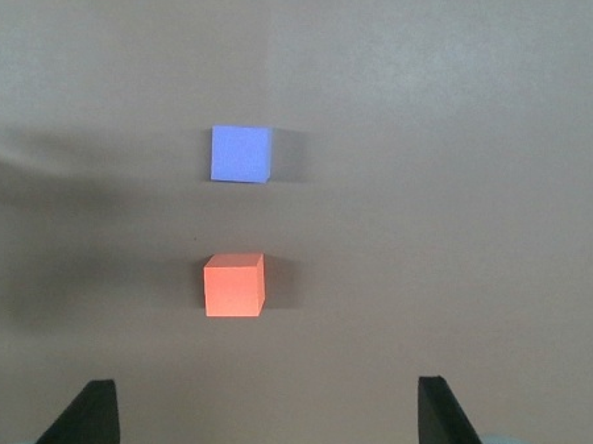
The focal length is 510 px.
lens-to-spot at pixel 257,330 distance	67 cm
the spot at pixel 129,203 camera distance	65 cm
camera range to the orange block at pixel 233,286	60 cm
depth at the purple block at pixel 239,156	56 cm
